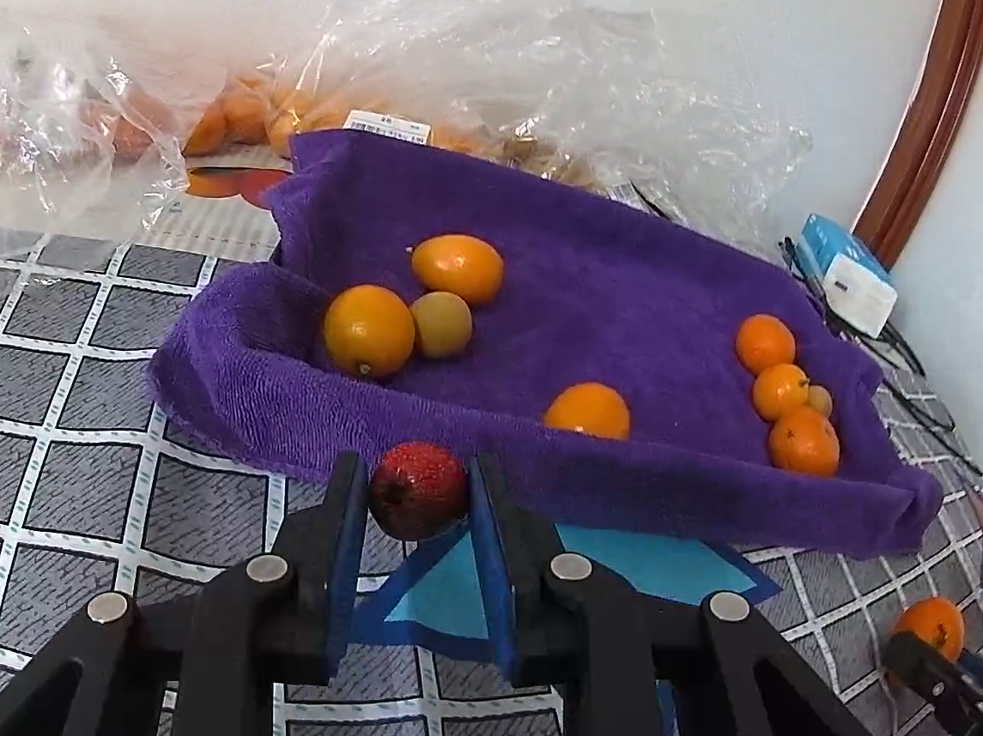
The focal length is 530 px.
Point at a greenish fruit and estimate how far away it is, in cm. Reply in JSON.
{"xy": [441, 323], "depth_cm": 20.2}
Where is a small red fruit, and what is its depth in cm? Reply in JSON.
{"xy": [418, 489], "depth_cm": 11.0}
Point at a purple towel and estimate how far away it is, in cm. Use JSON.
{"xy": [596, 287], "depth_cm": 28.7}
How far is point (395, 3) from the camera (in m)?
0.33
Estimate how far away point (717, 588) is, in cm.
16.0
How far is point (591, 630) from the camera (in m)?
0.06
